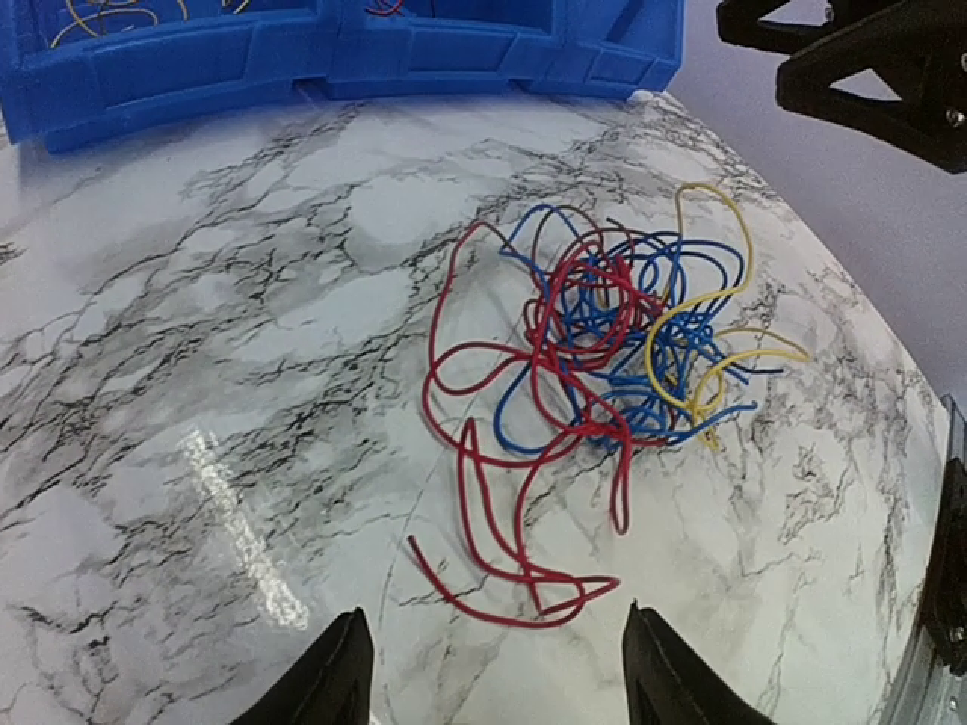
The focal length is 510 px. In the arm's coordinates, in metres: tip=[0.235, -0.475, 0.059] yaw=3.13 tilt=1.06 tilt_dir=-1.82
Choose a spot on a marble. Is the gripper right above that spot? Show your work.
Marble: pixel (222, 464)
Going straight down, the gripper lands at: (436, 647)
Offset right in the image ≈ -0.068 m
Offset up in the image ≈ 0.046 m
Image right, in the arm's axes = (cos(yaw), sin(yaw)) = (cos(3.13), sin(3.13)) = (-1.000, 0.012)
Image up, in the arm's axes = (-sin(yaw), cos(yaw)) = (-0.012, -1.000)
Move = offset right × image right + offset up × image up = -0.068 × (-1.000, 0.012) + 0.046 × (-0.012, -1.000) = (0.067, -0.047) m
Goal = tip + move = (0.235, -0.475) + (0.067, -0.047) = (0.302, -0.522) m
Distance to move = √(0.067² + (-0.047)²) = 0.082 m
Lined up (within 0.02 m)? 0.082 ≥ 0.02, so no
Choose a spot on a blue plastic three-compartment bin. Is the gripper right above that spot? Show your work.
Blue plastic three-compartment bin: pixel (92, 68)
Going straight down, the gripper lands at: (436, 647)
Offset right in the image ≈ -0.167 m
Offset up in the image ≈ 0.166 m
Image right, in the arm's axes = (cos(yaw), sin(yaw)) = (cos(3.13), sin(3.13)) = (-1.000, 0.012)
Image up, in the arm's axes = (-sin(yaw), cos(yaw)) = (-0.012, -1.000)
Move = offset right × image right + offset up × image up = -0.167 × (-1.000, 0.012) + 0.166 × (-0.012, -1.000) = (0.165, -0.168) m
Goal = tip + move = (0.235, -0.475) + (0.165, -0.168) = (0.400, -0.643) m
Distance to move = √(0.165² + (-0.168)²) = 0.235 m
Lined up (within 0.02 m)? 0.235 ≥ 0.02, so no
